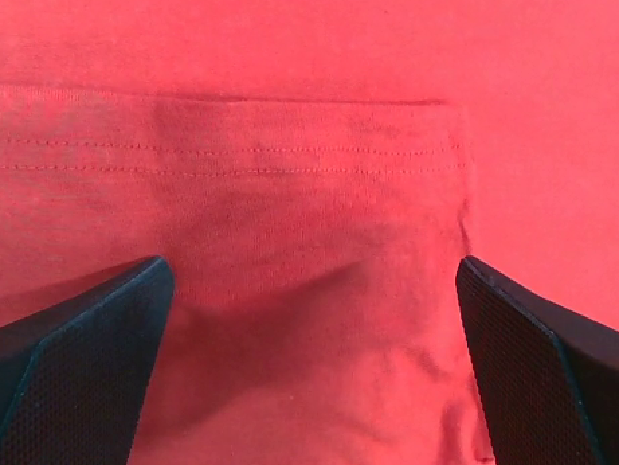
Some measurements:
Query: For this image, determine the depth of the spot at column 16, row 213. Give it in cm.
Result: 13.7
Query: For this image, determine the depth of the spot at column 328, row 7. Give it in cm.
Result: 16.5
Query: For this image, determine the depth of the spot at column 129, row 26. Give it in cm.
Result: 14.2
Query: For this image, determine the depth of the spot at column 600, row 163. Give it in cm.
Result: 22.4
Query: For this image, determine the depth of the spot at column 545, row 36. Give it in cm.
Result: 20.3
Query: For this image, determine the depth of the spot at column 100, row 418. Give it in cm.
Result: 11.1
